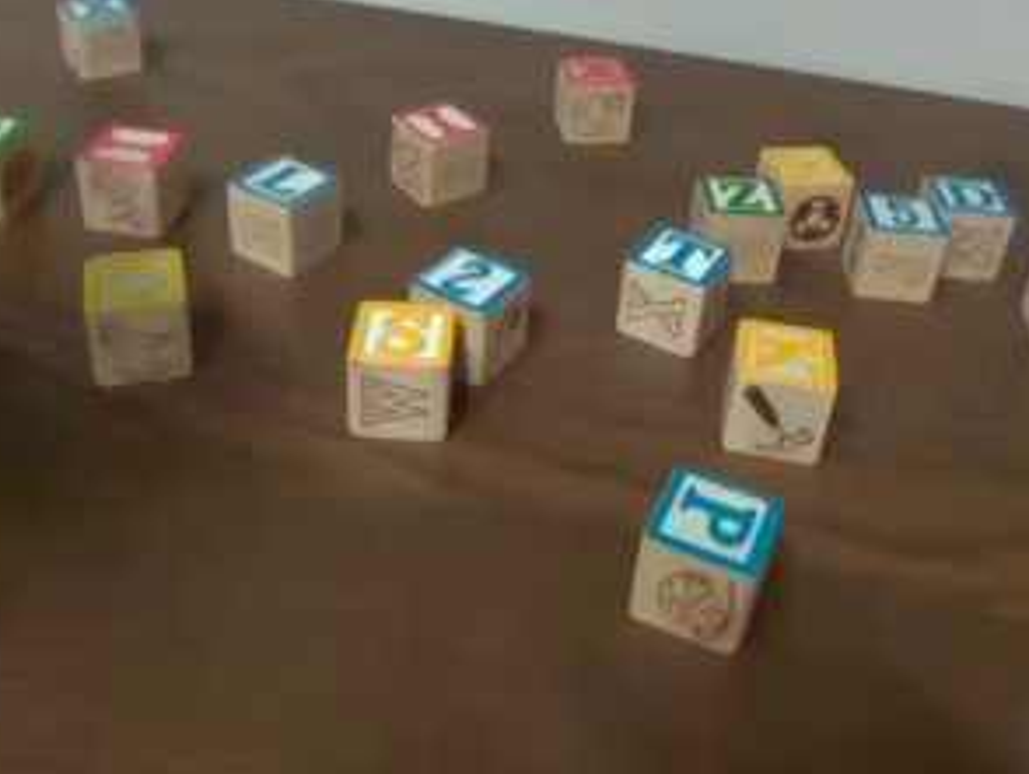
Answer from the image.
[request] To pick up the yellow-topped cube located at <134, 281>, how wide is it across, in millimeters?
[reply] Approximately 30 millimeters.
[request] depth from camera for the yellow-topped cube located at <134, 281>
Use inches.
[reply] Depth: 13.9 inches.
